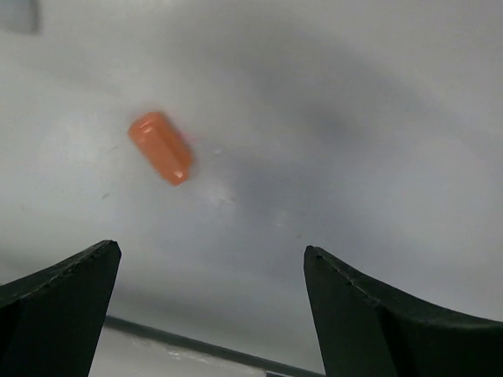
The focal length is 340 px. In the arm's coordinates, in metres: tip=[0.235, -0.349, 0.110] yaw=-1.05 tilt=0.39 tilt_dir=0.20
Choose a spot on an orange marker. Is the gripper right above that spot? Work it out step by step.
Orange marker: at (151, 131)
Going straight down, the gripper lands at: (196, 168)
Error right in the picture: about -0.026 m
Error up in the picture: about 0.029 m
Picture right, in the arm's axes = (cos(yaw), sin(yaw)) = (cos(-1.05), sin(-1.05)) = (0.498, -0.867)
Picture up, in the arm's axes = (-sin(yaw), cos(yaw)) = (0.867, 0.498)
Move = error right * picture right + error up * picture up = -0.026 * (0.498, -0.867) + 0.029 * (0.867, 0.498) = (0.012, 0.037) m
Goal = tip + move = (0.235, -0.349) + (0.012, 0.037) = (0.247, -0.312) m
Distance to move = sqrt(0.012^2 + 0.037^2) = 0.039 m
Lined up (within 0.02 m)? 0.039 >= 0.02, so no
